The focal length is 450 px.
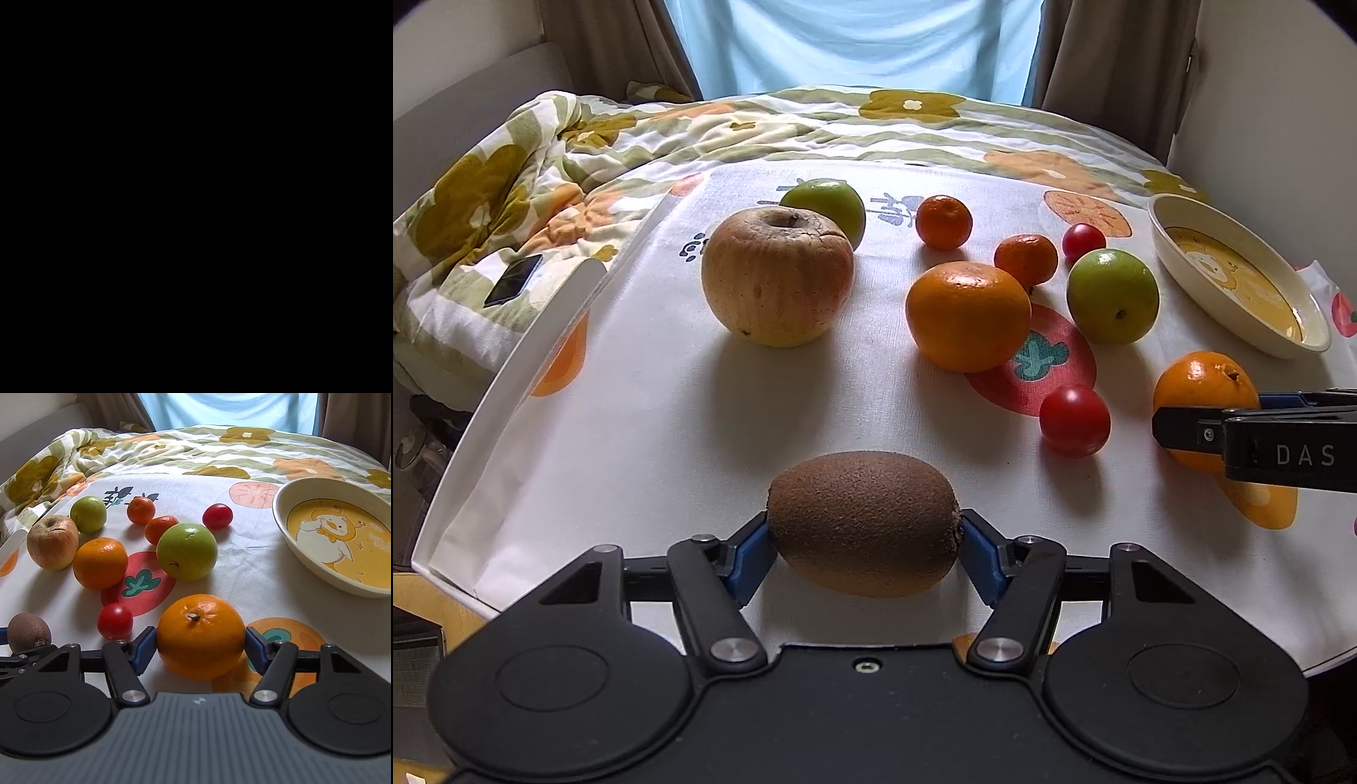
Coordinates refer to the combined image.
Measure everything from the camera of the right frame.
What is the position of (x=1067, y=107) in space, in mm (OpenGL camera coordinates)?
(668, 1035, -1122)

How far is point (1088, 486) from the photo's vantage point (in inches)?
7.03

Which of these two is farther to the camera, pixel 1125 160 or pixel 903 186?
pixel 1125 160

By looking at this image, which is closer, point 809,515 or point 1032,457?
point 809,515

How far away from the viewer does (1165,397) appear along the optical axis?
0.175m

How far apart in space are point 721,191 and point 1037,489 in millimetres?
324

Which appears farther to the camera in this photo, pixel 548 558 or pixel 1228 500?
pixel 1228 500

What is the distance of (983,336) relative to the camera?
187 mm

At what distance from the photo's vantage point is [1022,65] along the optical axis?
3.738 ft

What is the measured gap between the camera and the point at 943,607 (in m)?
0.150

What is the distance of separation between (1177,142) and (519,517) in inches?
70.02

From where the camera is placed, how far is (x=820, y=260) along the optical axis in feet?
0.584

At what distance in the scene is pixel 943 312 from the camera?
7.31 inches

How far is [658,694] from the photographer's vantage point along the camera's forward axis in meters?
0.048

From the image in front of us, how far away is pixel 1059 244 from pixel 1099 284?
0.348 ft

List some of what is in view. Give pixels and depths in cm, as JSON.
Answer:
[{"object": "dark phone", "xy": [514, 279], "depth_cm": 56.1}, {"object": "floral quilt", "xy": [572, 157], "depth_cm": 72.5}]

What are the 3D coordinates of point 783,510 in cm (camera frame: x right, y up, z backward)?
(-2.5, -2.7, -13.0)

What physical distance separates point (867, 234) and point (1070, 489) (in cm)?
20.5
